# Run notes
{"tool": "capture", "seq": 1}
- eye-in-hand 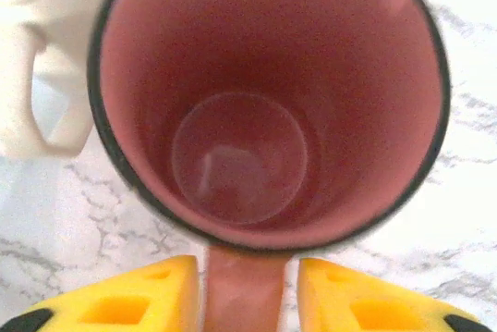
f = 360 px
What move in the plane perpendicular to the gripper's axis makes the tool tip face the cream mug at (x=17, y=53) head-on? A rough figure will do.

left by 68mm and up by 49mm

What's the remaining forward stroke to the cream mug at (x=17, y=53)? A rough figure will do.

36mm

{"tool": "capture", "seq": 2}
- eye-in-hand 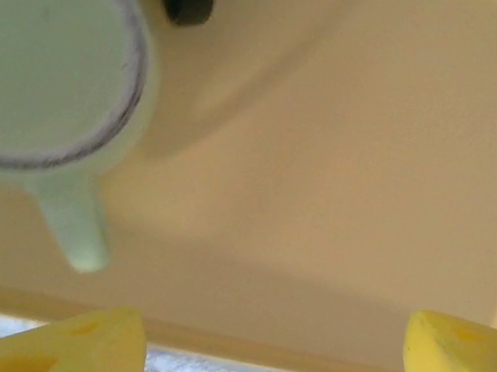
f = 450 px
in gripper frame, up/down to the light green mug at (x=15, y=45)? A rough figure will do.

up by 52mm

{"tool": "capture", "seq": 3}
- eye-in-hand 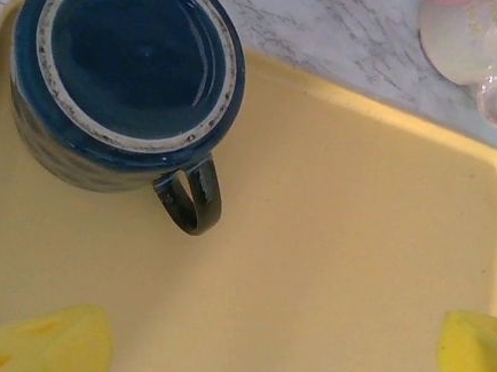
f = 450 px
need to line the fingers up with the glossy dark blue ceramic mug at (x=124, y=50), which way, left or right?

left

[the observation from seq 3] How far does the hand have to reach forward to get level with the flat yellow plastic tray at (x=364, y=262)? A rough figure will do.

174mm

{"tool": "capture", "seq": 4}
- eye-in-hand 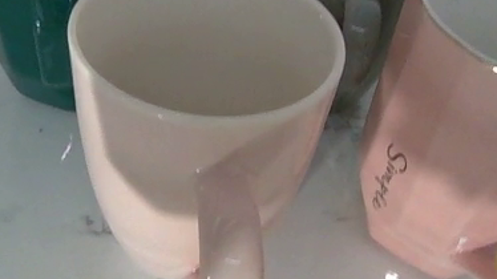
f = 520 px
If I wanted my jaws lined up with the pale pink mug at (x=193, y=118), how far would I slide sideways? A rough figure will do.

left by 11mm

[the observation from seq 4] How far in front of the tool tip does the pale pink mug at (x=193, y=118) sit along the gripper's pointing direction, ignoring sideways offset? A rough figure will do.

35mm

